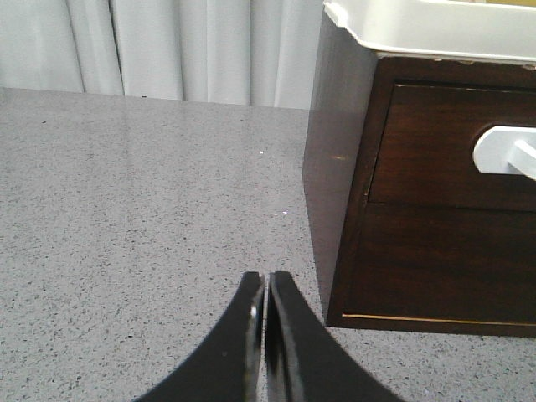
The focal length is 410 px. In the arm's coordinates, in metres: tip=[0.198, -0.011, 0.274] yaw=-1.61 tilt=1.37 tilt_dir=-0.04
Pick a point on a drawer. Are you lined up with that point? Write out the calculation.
Drawer: at (436, 123)
Going straight down, the gripper lands: below the picture
Error right in the picture ≈ 0.098 m
Error up in the picture ≈ 0.143 m
Picture right, in the arm's axes = (cos(yaw), sin(yaw)) = (cos(-1.61), sin(-1.61)) = (-0.039, -0.999)
Picture up, in the arm's axes = (-sin(yaw), cos(yaw)) = (0.999, -0.039)
Move = error right · picture right + error up · picture up = 0.098 · (-0.039, -0.999) + 0.143 · (0.999, -0.039) = (0.139, -0.103) m
Goal = tip + move = (0.198, -0.011) + (0.139, -0.103) = (0.337, -0.114) m
Distance to move = √(0.139² + (-0.103)²) = 0.173 m
Lined up (within 0.02 m)? 0.173 ≥ 0.02, so no
